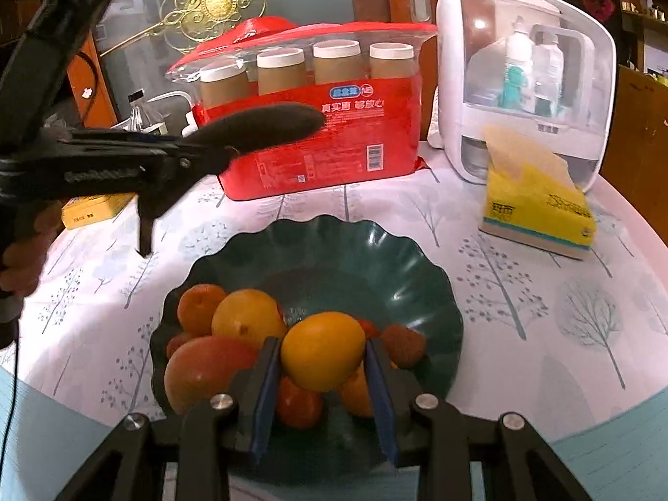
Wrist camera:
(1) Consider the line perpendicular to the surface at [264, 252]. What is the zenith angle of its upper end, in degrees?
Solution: 25
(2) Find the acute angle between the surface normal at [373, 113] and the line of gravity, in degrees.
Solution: 82
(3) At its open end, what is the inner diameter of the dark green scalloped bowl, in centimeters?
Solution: 22.3
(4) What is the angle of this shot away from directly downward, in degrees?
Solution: 49
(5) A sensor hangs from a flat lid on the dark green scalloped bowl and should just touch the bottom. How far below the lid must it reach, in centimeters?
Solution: 2.0
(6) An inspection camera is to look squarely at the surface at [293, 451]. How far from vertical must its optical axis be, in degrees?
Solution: 26
